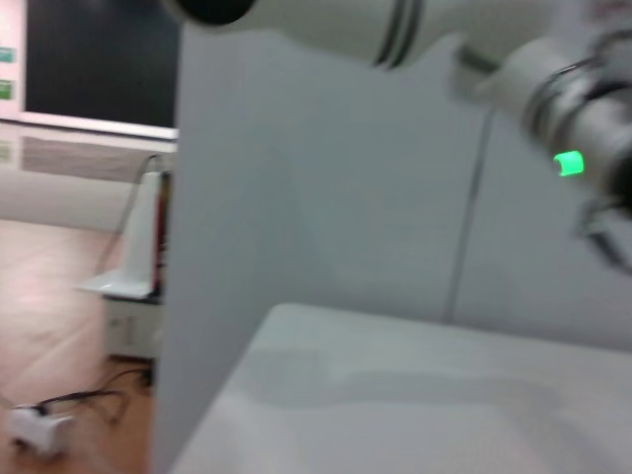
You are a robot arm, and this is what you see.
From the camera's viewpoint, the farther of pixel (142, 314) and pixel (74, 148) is pixel (74, 148).
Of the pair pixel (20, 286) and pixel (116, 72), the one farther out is pixel (116, 72).
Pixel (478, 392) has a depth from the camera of 1.9 ft.
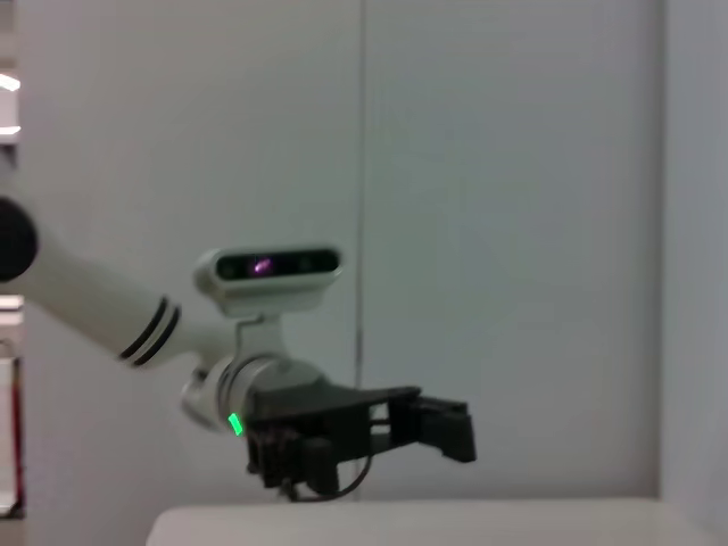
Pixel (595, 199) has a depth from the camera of 2.6 ft.
